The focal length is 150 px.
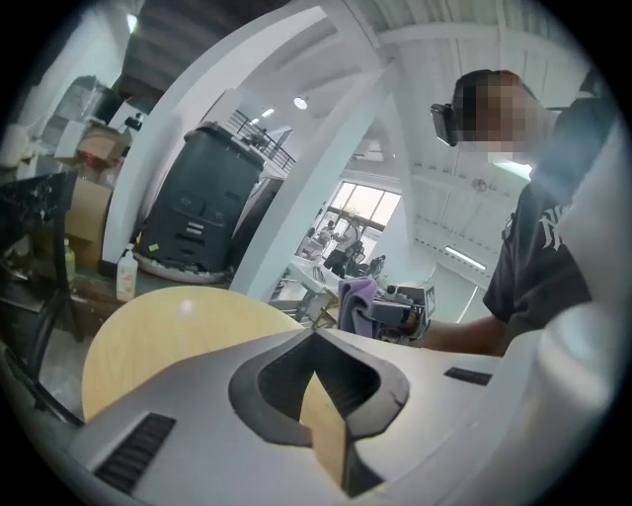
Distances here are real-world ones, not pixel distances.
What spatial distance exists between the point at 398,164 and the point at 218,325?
2.553m

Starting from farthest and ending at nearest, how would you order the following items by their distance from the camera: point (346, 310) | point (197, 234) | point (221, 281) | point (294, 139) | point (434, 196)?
point (294, 139), point (434, 196), point (221, 281), point (197, 234), point (346, 310)

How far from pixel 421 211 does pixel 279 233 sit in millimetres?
3549

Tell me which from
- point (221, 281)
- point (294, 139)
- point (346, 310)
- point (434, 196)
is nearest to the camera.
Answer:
point (346, 310)

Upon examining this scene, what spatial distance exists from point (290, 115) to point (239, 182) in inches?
247.62

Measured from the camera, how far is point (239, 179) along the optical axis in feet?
2.715

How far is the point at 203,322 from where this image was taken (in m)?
0.279

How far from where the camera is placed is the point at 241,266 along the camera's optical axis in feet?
3.137

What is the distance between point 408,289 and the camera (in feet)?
0.801

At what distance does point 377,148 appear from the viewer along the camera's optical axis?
429.5cm

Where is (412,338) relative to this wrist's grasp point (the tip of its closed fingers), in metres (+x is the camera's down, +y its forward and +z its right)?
(0.094, 0.097, 0.157)

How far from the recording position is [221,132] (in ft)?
1.945

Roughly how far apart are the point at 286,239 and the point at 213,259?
1.883ft

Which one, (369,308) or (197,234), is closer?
(369,308)

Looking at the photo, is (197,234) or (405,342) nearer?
(405,342)

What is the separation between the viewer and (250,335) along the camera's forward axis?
0.339 metres

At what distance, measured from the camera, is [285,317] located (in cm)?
51.4

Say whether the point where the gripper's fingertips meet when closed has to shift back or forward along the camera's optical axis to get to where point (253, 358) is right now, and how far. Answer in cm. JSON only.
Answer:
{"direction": "back", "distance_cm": 5.0}

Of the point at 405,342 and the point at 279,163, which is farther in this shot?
the point at 279,163

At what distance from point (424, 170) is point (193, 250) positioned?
9.522ft

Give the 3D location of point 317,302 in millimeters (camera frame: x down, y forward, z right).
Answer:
(303, 868, 9)

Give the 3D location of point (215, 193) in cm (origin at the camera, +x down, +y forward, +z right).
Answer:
(-35.7, 75.7, -59.9)

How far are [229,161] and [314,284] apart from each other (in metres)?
0.885

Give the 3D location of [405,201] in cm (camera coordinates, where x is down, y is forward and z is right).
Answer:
(-102.9, 261.5, 178.0)

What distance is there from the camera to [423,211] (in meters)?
2.943

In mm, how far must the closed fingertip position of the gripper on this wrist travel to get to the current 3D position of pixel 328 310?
786

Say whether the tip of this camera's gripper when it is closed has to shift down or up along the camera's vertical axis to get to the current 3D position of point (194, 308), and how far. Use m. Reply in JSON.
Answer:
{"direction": "down", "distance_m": 0.085}
